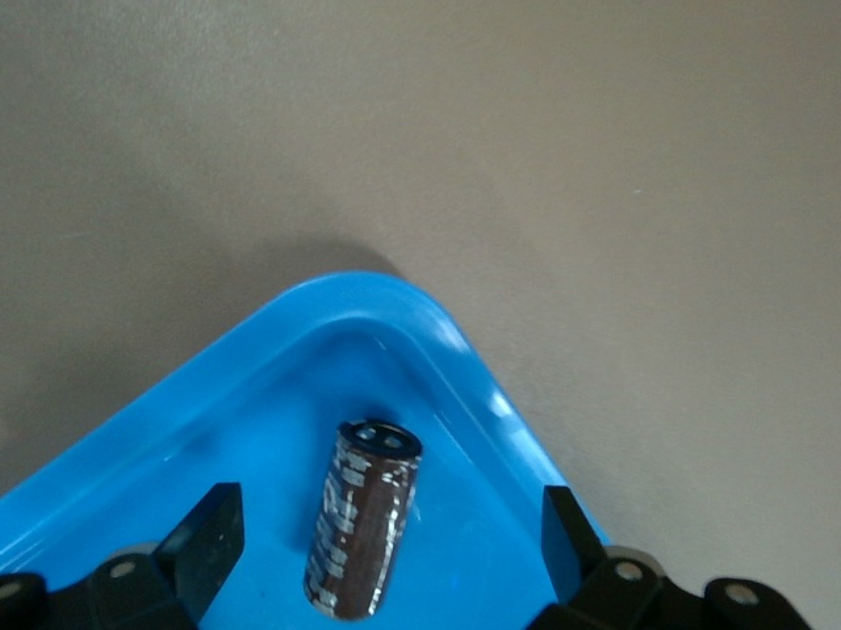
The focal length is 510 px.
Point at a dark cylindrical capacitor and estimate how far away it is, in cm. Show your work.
Position in the image: (369, 484)
Endpoints: (321, 509), (403, 531)
Size in pixels = √((403 - 321)² + (531 - 509)²) = 85 px
Physical size ≈ 2.7 cm
Distance = focal length · physical size / size in pixels = 510 · 2.7 / 85 = 16.2 cm
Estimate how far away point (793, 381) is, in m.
0.215
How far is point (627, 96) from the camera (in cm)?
17.8
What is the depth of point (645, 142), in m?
0.183
